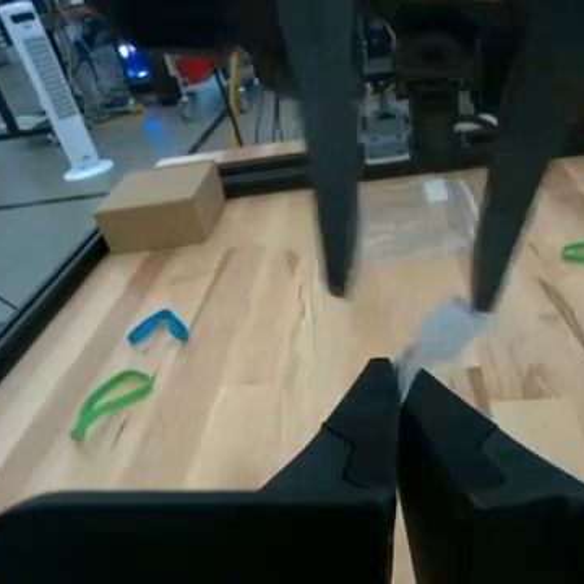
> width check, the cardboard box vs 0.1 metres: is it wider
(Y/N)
Y
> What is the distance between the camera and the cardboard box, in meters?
0.527 metres
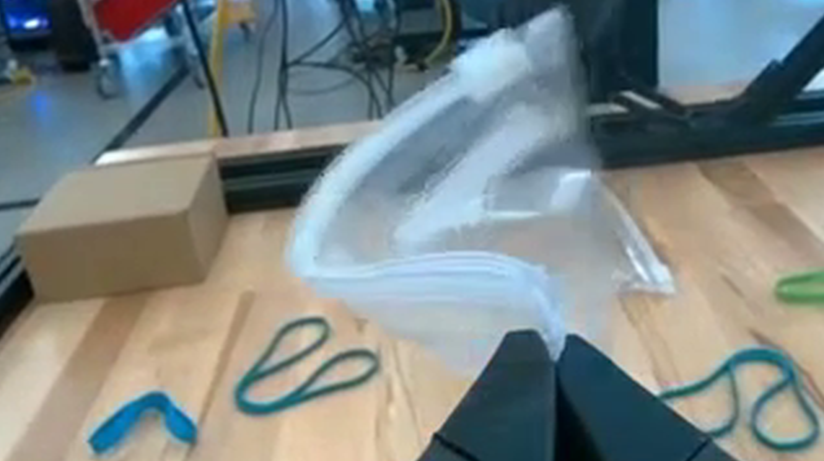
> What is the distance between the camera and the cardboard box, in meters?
0.510 metres
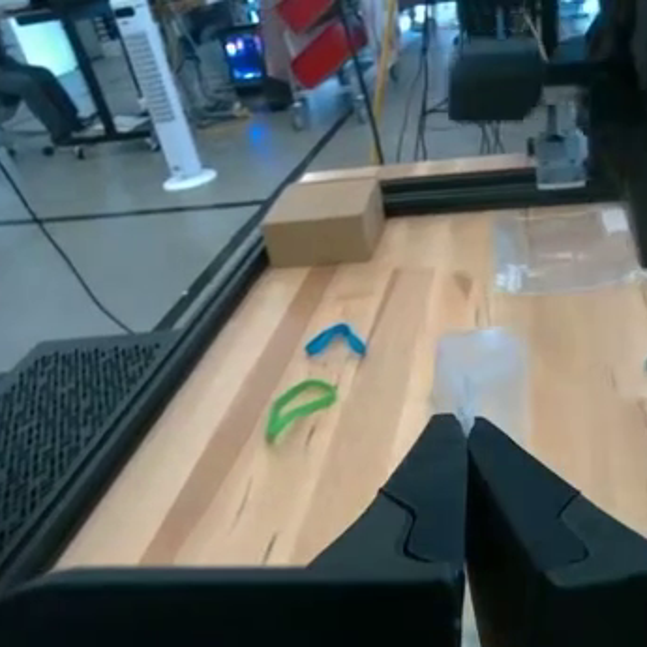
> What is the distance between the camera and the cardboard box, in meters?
0.597 metres
